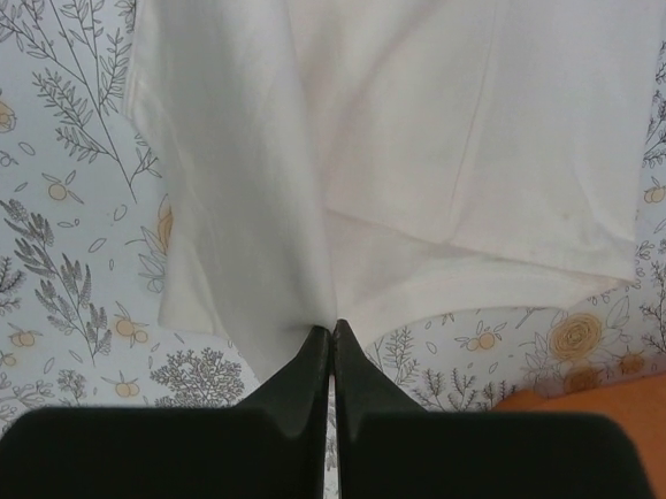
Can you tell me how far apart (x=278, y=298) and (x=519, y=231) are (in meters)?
0.18

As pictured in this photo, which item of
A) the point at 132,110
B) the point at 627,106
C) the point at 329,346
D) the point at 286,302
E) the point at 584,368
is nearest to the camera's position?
the point at 329,346

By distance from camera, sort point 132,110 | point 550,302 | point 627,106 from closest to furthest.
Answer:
point 132,110 < point 627,106 < point 550,302

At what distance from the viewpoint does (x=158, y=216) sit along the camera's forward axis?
25.6 cm

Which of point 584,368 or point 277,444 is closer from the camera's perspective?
point 277,444

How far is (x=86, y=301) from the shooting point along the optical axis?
0.27 m

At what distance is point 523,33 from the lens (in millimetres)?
240

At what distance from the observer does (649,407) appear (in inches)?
11.11

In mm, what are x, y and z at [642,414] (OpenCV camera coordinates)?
(195, 104, 278)

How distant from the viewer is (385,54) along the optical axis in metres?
0.24

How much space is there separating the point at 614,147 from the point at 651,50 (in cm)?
5.4

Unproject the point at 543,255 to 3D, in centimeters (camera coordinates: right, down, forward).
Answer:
(13.6, 0.4, 28.9)

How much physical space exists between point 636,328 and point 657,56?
180mm

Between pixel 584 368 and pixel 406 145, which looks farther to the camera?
pixel 584 368

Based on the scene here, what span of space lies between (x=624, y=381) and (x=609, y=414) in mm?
68

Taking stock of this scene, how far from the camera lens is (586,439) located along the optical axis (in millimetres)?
32

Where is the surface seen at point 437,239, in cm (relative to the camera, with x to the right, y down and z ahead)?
(6.4, -0.6, 27.8)

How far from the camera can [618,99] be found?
0.26 m

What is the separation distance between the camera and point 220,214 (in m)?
0.23

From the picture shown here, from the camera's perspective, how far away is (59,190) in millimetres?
245

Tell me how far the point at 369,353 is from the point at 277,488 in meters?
0.26

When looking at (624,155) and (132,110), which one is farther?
(624,155)

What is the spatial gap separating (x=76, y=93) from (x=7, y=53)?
3.4 centimetres
